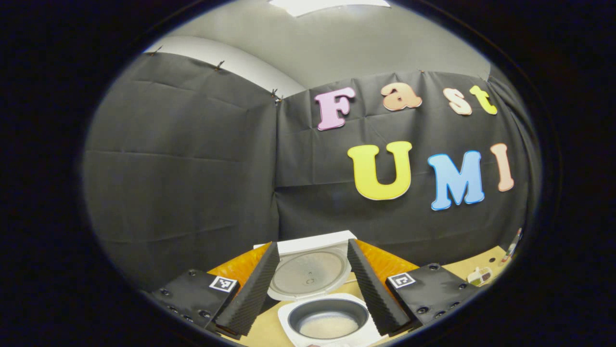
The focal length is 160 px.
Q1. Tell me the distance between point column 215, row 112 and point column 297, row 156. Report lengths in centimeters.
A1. 61.6 cm

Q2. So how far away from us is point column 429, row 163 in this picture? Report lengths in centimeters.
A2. 59.1 cm

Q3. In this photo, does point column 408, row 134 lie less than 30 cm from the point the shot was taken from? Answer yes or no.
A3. No

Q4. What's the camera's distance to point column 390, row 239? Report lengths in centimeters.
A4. 65.2 cm

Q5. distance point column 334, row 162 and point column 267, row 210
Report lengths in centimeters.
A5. 54.2 cm

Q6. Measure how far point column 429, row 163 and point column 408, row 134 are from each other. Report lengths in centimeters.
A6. 20.8 cm

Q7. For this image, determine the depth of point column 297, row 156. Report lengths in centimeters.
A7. 100.1 cm

